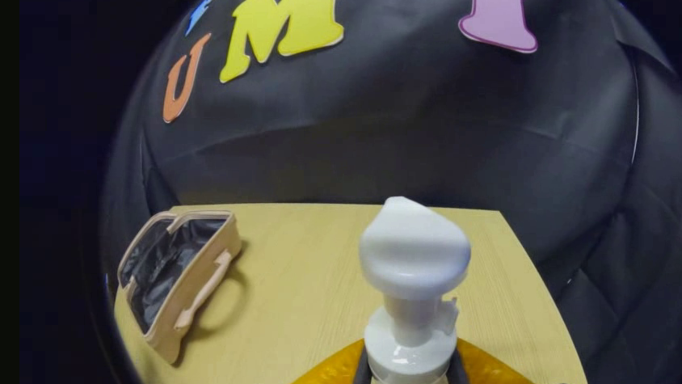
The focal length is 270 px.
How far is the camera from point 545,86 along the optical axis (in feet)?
1.418

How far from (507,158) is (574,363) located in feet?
1.645

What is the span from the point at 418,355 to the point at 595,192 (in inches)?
30.12

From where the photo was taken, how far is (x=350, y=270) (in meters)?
0.380

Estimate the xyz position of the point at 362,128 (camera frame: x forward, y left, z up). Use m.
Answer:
(0.570, -0.041, 0.159)

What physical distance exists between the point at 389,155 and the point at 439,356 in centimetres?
52.8

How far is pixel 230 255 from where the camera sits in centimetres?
42.1

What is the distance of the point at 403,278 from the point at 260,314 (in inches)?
12.25

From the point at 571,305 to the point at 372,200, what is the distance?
0.759 metres

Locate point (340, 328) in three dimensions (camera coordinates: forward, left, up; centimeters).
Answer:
(27.5, 0.7, -17.9)

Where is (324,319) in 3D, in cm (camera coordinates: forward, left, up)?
(29.1, 2.7, -17.3)

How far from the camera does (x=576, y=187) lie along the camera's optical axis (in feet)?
1.623

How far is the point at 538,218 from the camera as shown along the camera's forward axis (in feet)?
1.821

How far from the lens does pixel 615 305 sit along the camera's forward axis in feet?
1.231

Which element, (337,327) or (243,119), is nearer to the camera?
(337,327)

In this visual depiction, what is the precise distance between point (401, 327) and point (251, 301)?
1.014 feet

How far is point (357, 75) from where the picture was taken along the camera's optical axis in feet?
1.697

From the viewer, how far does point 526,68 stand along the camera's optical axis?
429 millimetres

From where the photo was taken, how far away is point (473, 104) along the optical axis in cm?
49.6

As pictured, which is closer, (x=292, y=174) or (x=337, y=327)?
(x=337, y=327)

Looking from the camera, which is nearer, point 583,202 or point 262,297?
point 262,297
